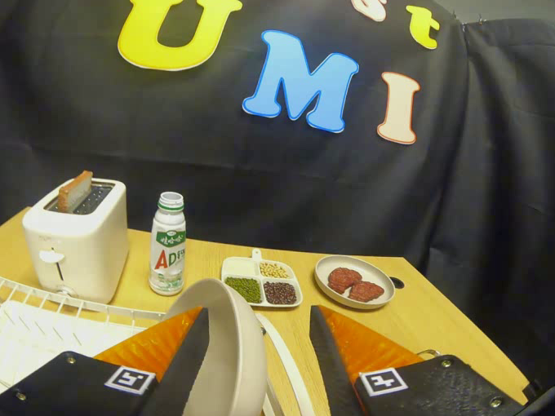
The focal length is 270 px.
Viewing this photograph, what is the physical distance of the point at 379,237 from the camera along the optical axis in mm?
936

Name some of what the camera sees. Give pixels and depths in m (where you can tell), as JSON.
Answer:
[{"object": "white wire dish rack", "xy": [7, 326]}, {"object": "wooden table", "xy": [440, 326], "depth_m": 0.467}, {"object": "white plate", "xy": [228, 368]}, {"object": "white toaster", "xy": [76, 244], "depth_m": 0.253}, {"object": "small drink bottle", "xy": [167, 254], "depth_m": 0.355}]

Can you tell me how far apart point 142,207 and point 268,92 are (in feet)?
1.587

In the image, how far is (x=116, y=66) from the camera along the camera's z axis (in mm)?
480

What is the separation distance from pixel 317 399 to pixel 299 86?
2.537 feet

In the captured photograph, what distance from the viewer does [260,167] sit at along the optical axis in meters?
0.713

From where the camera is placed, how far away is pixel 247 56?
0.580 meters

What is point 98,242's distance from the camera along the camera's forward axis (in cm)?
28.4

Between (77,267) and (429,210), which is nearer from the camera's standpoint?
(77,267)

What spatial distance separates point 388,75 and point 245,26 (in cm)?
47.7

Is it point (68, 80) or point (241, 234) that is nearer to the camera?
point (68, 80)

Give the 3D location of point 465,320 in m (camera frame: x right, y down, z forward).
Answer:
(0.484, 0.329, 0.495)

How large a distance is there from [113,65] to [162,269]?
57.2 centimetres

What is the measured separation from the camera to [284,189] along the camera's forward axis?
2.488 feet

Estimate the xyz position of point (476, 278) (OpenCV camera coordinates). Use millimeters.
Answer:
(787, 317, 803)

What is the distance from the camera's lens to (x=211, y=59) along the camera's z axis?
0.556 meters

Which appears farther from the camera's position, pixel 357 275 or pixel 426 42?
pixel 426 42

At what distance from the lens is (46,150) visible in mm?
495
